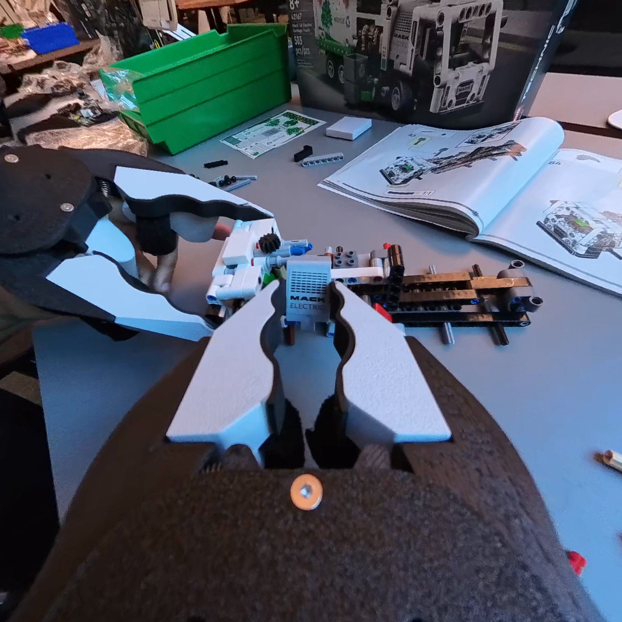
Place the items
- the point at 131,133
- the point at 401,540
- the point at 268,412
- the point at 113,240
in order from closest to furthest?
the point at 401,540, the point at 268,412, the point at 113,240, the point at 131,133

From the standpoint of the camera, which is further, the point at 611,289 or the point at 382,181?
the point at 382,181

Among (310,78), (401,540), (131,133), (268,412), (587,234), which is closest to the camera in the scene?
(401,540)

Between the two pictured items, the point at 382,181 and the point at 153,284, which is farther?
the point at 382,181

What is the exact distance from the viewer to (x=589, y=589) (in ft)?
0.35

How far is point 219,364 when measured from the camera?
83 millimetres

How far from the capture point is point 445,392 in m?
0.07

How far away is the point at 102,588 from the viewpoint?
39 mm

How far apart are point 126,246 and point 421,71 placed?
1.303ft

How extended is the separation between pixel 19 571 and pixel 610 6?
1600 millimetres

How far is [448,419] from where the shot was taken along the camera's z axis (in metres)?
0.07

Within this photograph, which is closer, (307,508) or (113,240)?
(307,508)

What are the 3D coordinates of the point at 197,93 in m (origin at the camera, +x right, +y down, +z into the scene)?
(-0.179, -0.343, 0.414)

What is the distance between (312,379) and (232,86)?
51.3 cm

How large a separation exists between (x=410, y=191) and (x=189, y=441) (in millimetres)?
287

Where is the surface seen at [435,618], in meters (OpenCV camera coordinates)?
(0.017, 0.043, 0.036)

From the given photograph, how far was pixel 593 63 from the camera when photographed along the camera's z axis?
863 mm

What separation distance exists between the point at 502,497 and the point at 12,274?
0.701 feet

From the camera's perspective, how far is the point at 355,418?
0.227 feet

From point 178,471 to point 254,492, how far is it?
1.9cm

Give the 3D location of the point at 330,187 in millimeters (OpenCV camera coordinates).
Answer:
(23, -148, 316)

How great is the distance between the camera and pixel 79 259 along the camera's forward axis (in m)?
0.14

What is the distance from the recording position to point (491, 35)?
0.27m
